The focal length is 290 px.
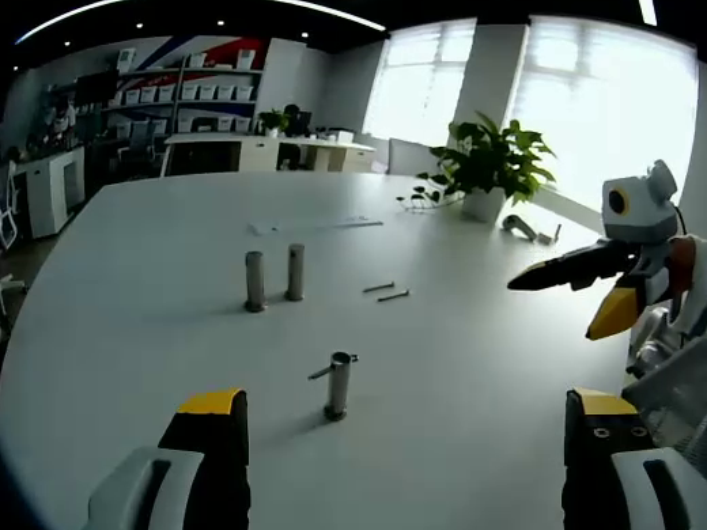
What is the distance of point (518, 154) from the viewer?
727 millimetres

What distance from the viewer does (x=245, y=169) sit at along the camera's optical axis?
8.670 ft

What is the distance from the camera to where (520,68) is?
1.919 metres

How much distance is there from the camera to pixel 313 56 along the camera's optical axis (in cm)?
442.2

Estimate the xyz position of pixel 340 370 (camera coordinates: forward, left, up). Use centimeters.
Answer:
(17.9, 1.0, -6.9)

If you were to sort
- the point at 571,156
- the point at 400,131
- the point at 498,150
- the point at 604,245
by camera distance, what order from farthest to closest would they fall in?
the point at 400,131 → the point at 571,156 → the point at 498,150 → the point at 604,245

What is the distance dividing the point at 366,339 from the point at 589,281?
0.798 ft

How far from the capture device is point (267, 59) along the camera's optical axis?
402.0cm

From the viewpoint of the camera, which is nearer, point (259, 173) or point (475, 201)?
point (475, 201)

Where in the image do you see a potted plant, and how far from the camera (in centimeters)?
(491, 161), 75.7 centimeters

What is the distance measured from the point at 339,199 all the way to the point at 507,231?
534 millimetres

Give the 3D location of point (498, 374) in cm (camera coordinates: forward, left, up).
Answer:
(26.4, -15.2, -12.0)

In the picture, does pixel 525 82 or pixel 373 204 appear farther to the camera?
pixel 525 82

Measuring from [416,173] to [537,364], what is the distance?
1651 millimetres

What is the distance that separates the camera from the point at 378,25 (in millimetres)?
3101

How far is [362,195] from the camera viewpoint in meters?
0.875

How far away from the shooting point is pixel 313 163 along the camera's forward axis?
3.751 metres

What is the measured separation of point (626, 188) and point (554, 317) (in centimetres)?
28.4

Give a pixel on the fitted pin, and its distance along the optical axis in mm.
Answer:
(339,385), 186 mm
